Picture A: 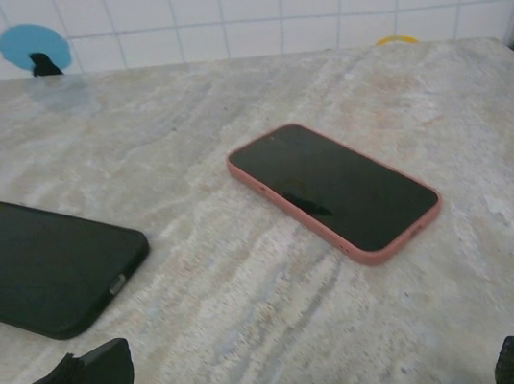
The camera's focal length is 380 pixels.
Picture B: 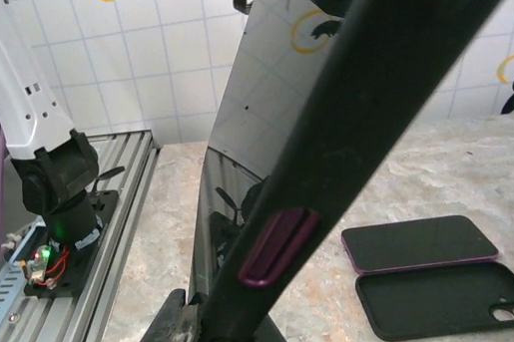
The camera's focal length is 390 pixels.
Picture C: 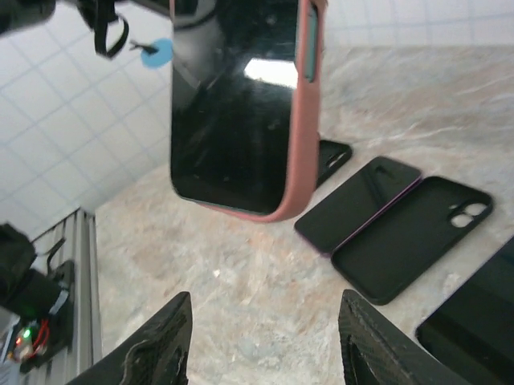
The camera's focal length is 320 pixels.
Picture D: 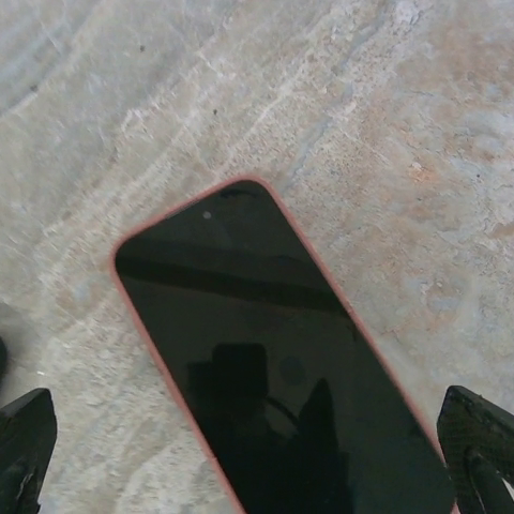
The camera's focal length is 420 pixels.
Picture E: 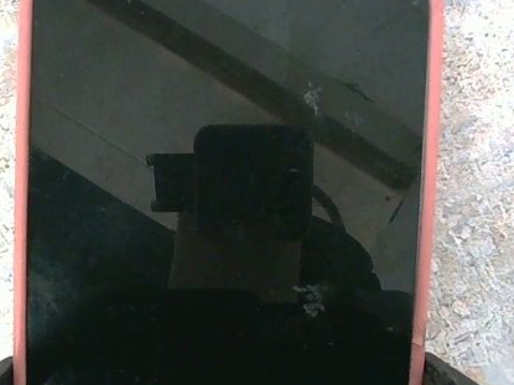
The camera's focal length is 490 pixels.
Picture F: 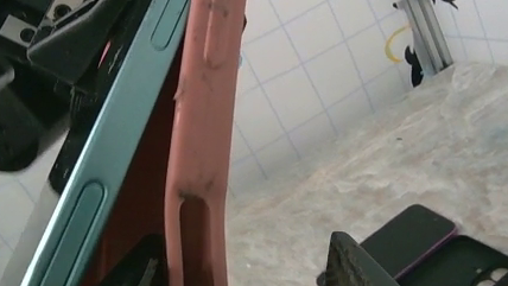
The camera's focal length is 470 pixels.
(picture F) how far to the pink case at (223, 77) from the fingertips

Approx. 3.9 cm.

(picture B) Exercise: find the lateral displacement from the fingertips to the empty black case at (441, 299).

Right 22.1 cm.

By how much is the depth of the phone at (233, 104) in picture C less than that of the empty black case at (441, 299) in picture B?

26.1 cm.

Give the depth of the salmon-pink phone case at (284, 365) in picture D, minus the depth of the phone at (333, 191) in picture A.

-9.0 cm.

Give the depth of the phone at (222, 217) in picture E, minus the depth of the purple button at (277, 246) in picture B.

2.9 cm.

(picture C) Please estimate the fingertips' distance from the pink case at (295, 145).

Approx. 4.9 cm.

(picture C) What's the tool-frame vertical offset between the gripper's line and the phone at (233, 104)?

Up 5.3 cm.

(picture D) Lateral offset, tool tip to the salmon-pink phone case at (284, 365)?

Right 1.4 cm.

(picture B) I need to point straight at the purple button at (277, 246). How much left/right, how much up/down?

Right 0.9 cm; up 3.9 cm.

